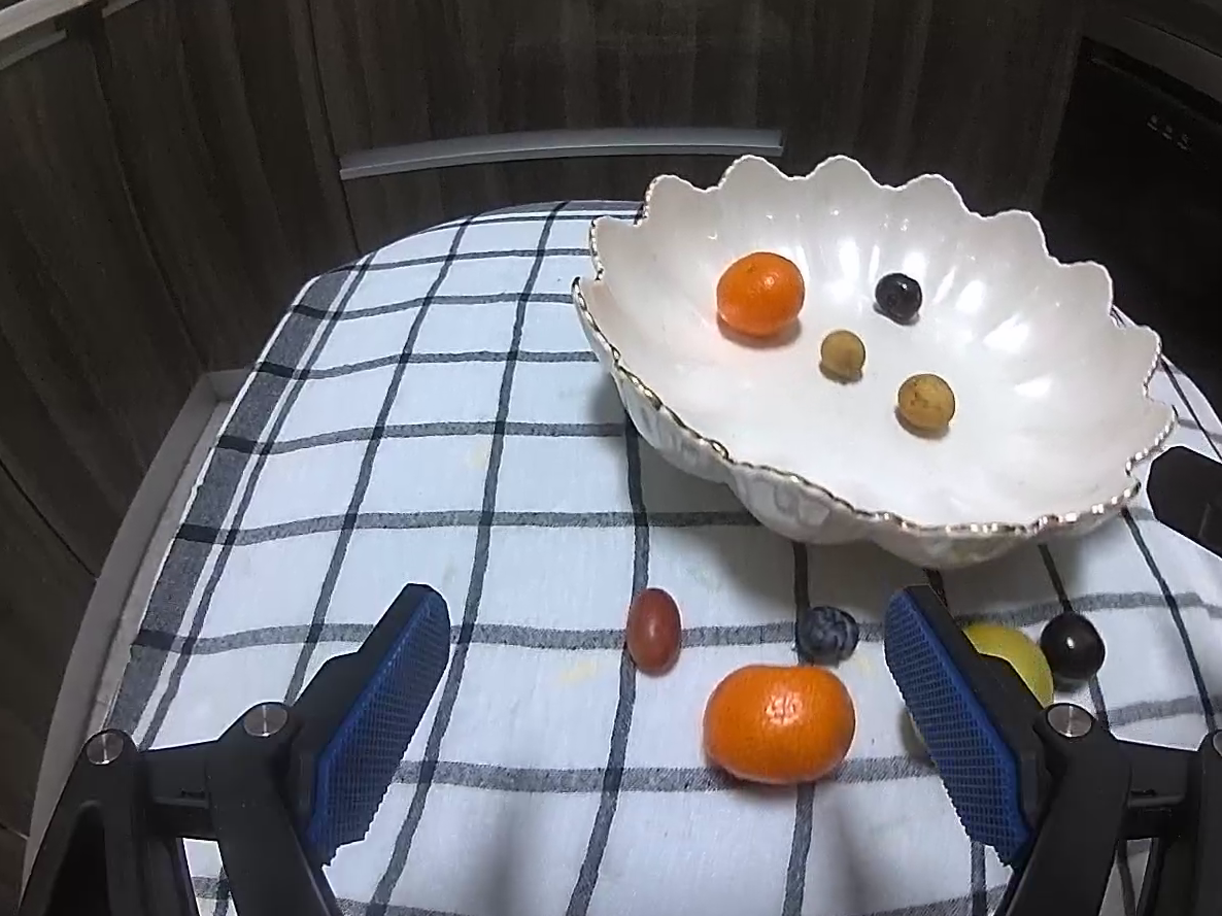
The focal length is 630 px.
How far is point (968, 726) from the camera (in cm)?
7.6
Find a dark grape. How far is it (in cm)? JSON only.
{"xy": [1072, 646], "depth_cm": 18.4}
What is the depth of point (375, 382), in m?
0.303
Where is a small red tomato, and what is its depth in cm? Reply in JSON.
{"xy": [654, 629], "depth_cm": 20.3}
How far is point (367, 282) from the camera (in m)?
0.369
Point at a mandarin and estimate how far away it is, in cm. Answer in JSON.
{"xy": [780, 721], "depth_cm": 15.6}
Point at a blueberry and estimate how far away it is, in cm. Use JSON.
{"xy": [826, 634], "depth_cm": 20.1}
